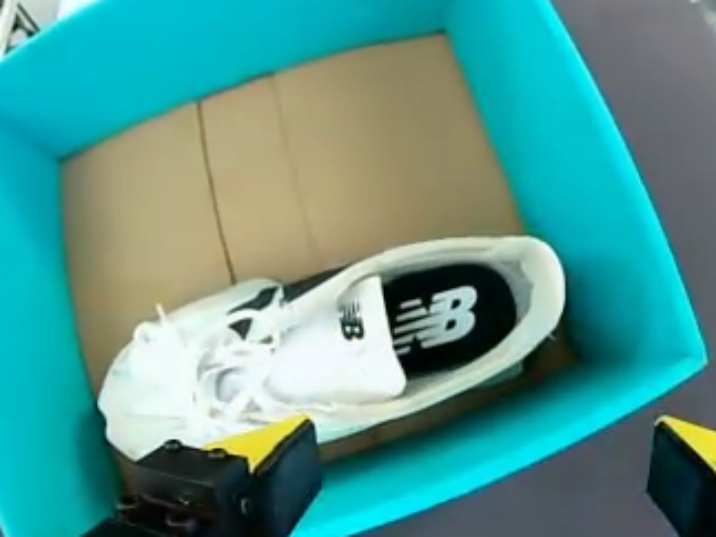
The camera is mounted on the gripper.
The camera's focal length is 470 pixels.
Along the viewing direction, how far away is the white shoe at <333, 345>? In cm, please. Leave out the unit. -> 20.9
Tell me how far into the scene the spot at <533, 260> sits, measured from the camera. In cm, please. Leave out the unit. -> 20.2
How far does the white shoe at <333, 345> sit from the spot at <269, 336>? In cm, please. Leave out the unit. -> 4.1
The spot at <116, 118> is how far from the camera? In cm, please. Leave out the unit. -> 32.7
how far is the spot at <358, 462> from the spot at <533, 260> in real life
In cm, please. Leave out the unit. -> 16.1
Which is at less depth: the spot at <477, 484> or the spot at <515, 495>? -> spot at <477, 484>
